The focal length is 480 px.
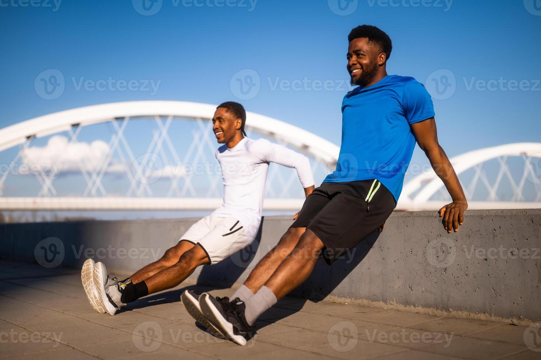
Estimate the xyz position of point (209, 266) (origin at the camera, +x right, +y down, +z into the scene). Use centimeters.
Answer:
(-77, 110, 600)

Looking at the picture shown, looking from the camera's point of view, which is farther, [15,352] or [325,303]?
[325,303]

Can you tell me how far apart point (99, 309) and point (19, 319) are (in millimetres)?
664

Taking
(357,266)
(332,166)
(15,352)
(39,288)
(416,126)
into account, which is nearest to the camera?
(15,352)

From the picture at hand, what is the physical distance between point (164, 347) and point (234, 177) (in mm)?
1936

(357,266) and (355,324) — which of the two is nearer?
(355,324)

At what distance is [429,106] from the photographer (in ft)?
11.0

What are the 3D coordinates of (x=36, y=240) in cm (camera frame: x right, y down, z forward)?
(-474, 124, 965)

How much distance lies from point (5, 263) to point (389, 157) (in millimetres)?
8956

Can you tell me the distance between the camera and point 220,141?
461cm

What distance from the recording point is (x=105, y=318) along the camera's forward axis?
385 centimetres

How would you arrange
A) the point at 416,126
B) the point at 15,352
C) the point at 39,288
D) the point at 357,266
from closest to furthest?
the point at 15,352
the point at 416,126
the point at 357,266
the point at 39,288

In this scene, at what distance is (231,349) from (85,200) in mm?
39916

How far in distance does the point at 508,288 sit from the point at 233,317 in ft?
6.43

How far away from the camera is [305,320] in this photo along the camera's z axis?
371 cm

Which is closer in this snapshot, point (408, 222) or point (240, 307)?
point (240, 307)

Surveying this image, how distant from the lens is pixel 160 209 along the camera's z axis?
1642 inches

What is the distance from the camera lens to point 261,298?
9.27 feet

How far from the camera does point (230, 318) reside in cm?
279

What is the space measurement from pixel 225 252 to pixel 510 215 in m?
2.27

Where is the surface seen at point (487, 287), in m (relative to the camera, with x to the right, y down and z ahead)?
(1.57, 0.78, 3.45)

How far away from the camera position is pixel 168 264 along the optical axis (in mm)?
4191

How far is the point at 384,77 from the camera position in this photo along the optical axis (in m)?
3.57
